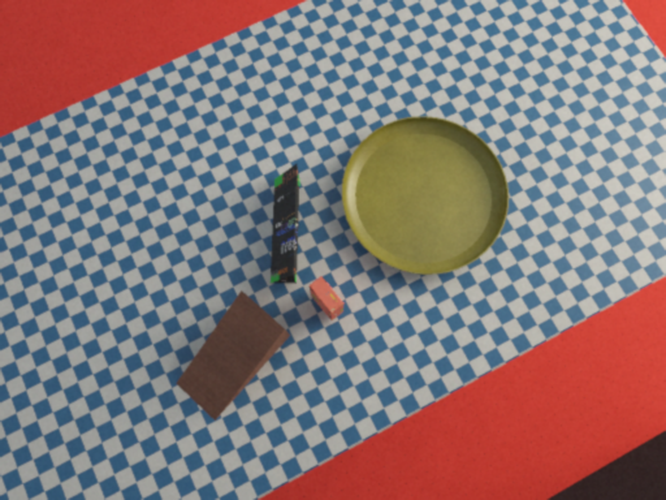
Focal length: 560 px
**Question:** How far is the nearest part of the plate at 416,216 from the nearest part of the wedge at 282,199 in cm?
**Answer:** 5.5

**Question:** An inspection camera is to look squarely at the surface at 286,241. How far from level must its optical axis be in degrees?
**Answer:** 32

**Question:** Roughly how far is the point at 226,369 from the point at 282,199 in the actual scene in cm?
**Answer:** 21.7

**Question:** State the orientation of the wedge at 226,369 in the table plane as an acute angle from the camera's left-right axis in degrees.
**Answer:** 49

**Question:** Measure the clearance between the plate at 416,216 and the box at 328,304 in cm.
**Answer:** 7.0

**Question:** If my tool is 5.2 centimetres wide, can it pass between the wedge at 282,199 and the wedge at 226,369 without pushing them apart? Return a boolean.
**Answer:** false

